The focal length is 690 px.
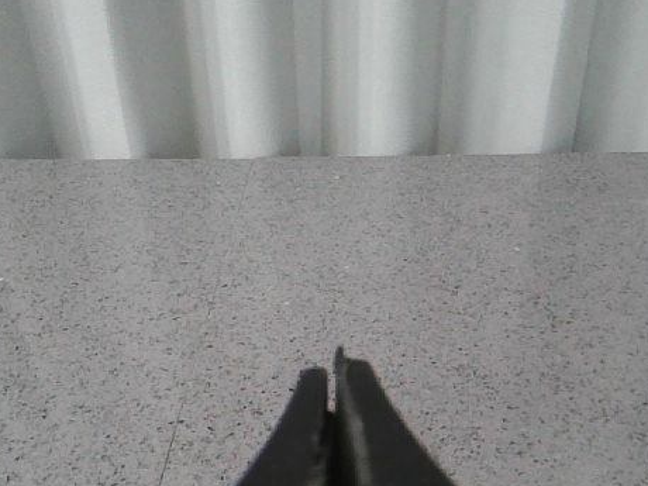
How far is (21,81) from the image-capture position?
65.7 centimetres

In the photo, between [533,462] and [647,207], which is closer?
[533,462]

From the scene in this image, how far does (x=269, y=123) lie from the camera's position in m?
0.658

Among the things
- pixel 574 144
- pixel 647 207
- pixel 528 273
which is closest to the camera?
pixel 528 273

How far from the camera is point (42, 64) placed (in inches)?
25.72

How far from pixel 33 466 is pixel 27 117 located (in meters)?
0.423

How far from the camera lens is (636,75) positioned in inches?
25.48

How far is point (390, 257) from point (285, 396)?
15.7 centimetres

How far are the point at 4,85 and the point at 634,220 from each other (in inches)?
22.34

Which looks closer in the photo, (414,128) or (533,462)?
(533,462)

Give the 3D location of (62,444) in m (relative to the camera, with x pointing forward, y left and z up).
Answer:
(0.366, 0.136, -0.104)

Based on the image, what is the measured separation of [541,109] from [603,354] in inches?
11.76

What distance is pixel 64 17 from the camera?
61.2 centimetres

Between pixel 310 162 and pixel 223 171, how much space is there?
0.268ft

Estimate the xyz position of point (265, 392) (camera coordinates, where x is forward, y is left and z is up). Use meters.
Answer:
(0.394, 0.033, -0.084)

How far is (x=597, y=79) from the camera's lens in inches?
26.01

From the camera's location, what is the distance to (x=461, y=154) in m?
0.692

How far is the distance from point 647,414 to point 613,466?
0.045 m

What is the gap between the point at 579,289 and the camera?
1.543 ft

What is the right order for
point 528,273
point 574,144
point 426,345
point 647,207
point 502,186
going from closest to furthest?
point 426,345, point 528,273, point 647,207, point 502,186, point 574,144

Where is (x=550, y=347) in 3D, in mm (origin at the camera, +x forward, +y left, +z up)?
(421, -136, -63)

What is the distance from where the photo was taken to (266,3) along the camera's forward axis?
23.62 inches
